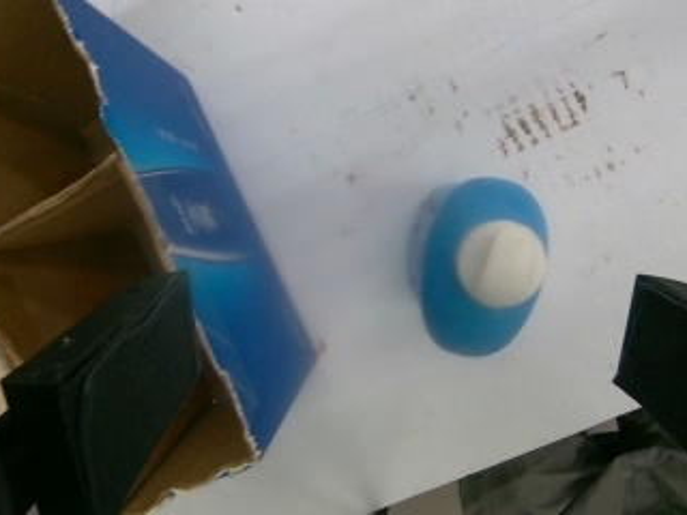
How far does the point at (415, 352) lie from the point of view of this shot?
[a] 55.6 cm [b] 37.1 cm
b

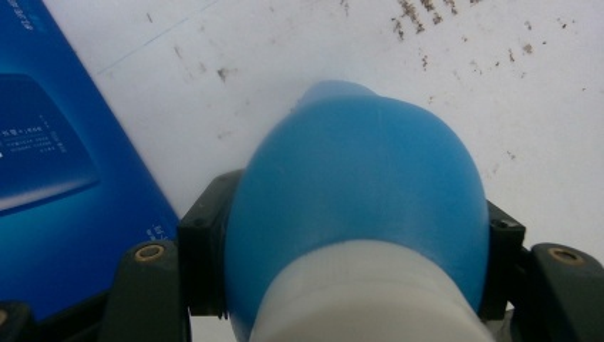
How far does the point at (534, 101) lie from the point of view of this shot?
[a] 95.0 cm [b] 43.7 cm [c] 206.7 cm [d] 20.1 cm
d

